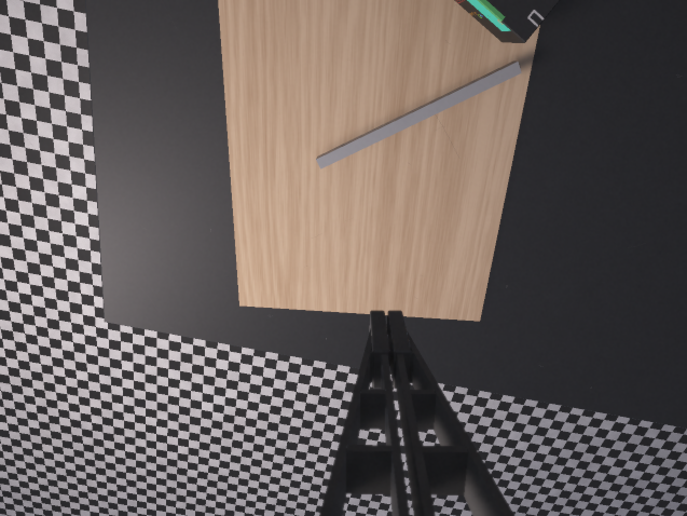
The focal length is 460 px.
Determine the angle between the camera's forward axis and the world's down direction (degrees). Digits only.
26

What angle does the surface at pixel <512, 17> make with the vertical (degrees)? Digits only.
90

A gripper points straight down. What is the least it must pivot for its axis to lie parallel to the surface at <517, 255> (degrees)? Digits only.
90

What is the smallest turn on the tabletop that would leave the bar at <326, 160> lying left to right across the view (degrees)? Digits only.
26

